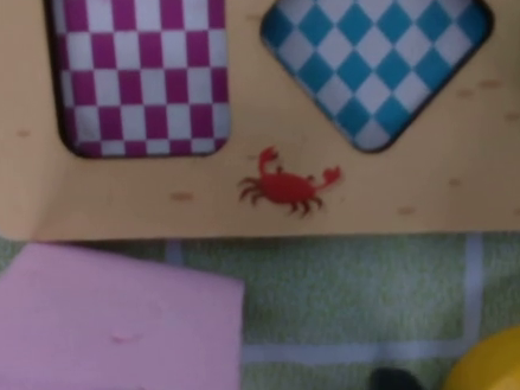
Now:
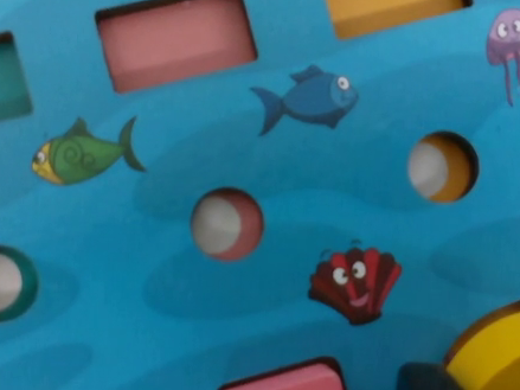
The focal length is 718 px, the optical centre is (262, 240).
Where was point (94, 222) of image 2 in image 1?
out of view
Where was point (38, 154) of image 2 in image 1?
out of view
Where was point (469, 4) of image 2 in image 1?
out of view
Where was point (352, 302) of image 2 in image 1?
out of view
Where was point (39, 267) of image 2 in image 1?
out of view
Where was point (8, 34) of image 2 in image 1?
out of view
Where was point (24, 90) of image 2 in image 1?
out of view
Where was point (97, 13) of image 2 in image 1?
out of view
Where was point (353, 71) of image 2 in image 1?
out of view
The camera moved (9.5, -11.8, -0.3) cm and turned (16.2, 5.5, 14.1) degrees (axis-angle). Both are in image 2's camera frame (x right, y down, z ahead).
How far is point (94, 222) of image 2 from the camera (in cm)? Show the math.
Match in image 1: out of view, so can't triangulate
Depth ≈ 11.9 cm
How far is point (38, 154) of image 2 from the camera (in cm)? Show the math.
Match in image 1: out of view, so can't triangulate
Depth ≈ 11.8 cm
